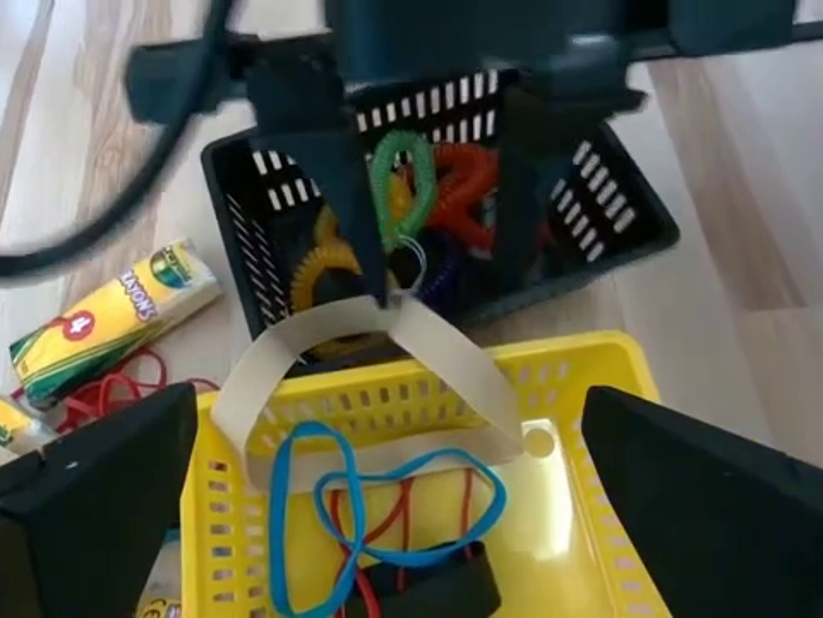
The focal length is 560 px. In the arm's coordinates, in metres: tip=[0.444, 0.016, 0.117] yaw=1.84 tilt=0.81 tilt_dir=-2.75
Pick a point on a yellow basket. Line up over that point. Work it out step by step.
Yellow basket: pixel (570, 572)
Going straight down, the gripper lands at: (405, 491)
Offset right in the picture ≈ 0.059 m
Offset up in the picture ≈ -0.030 m
Picture right, in the arm's axes = (cos(yaw), sin(yaw)) = (cos(1.84), sin(1.84)) = (-0.266, 0.964)
Picture up, in the arm's axes = (-sin(yaw), cos(yaw)) = (-0.964, -0.266)
Move = offset right × picture right + offset up × picture up = 0.059 × (-0.266, 0.964) + (-0.030) × (-0.964, -0.266) = (0.013, 0.065) m
Target = tip + move = (0.444, 0.016) + (0.013, 0.065) = (0.457, 0.081) m
Length of the move = √(0.013² + 0.065²) = 0.066 m
Lined up before the move (within 0.02 m)? 0.066 ≥ 0.02, so no
